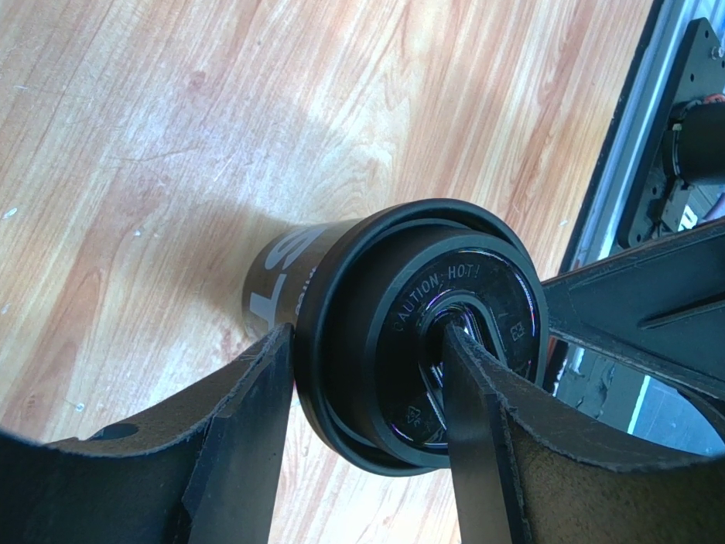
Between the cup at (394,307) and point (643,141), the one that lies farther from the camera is point (643,141).
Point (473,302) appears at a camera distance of 0.143 m.
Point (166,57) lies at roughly 0.191 m from the camera.
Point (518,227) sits 0.318 m from the camera.
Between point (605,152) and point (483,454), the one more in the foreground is point (483,454).
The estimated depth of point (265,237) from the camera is 0.223 m.
